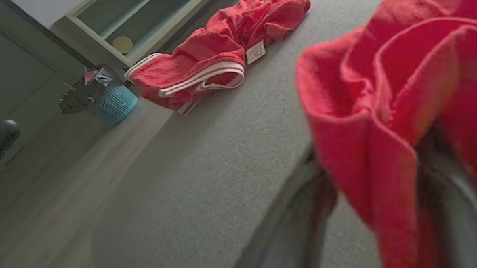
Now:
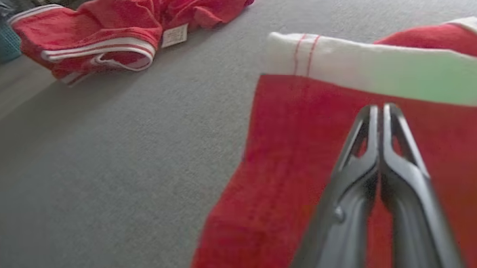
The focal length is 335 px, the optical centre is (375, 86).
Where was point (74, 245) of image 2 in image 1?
[229, 223]
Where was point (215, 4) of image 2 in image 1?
[281, 17]
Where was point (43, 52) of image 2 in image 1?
[160, 91]
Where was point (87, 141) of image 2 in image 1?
[213, 149]
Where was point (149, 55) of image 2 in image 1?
[240, 72]
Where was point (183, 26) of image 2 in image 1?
[259, 43]
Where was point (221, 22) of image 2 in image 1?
[289, 31]
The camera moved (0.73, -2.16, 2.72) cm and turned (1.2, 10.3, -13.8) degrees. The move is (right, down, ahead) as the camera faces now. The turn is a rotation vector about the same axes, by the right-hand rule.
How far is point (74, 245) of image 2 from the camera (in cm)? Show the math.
In image 1: (229, 223)
Lens distortion: too large to triangulate
Depth by eye ≈ 18.8 cm
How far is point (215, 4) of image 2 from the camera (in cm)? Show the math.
In image 1: (281, 17)
Lens distortion: small
Corrected for the turn = (281, 17) rotated by (-1.2, -10.3, 13.8) degrees = (233, -9)
Disparity in x = 233 − 215 = 18 px
Pixels from centre = 233 − 375 = -142 px
Depth = (focal length × move right − pixels from centre × move ahead) ÷ disparity = (335 × 0.73 − (-142) × 2.72) ÷ 18 = (244.55 − (-386.24)) ÷ 18 = 630.79 ÷ 18 = 35.0 cm
